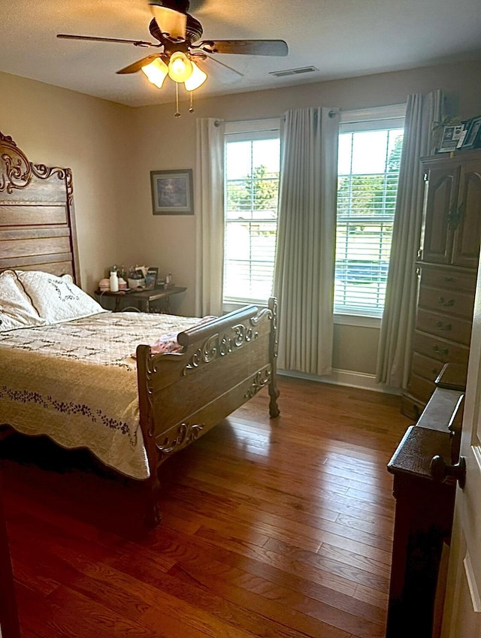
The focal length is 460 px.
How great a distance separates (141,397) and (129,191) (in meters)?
3.33

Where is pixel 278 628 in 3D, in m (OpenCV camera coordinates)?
(0.14, 1.16, 1.74)

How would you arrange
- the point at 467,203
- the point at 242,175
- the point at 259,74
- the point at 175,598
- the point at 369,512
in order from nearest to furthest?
the point at 175,598, the point at 369,512, the point at 467,203, the point at 259,74, the point at 242,175

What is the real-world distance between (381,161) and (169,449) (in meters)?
2.80

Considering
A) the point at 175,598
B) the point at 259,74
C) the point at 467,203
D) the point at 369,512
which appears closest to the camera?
the point at 175,598

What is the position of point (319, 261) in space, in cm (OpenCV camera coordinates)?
(68, -49, 399)

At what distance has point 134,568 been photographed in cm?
203

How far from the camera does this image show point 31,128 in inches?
152

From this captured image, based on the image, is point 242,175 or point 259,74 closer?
point 259,74

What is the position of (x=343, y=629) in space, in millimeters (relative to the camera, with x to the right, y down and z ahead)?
(385, 1156, 1729)

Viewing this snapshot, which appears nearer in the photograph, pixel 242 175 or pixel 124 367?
pixel 124 367

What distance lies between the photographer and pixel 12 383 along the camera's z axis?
2.66 meters

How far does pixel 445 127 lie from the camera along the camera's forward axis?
3070mm

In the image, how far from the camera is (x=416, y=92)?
138 inches

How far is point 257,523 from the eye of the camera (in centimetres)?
233

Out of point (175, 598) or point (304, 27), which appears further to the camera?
point (304, 27)

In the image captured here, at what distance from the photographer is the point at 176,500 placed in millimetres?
2516

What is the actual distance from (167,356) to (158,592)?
1001mm

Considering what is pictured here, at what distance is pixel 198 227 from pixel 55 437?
2590 mm

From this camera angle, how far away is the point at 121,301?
4773 millimetres

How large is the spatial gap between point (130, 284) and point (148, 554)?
9.72ft

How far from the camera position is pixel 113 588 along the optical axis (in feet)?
6.30

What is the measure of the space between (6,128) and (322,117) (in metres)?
2.52
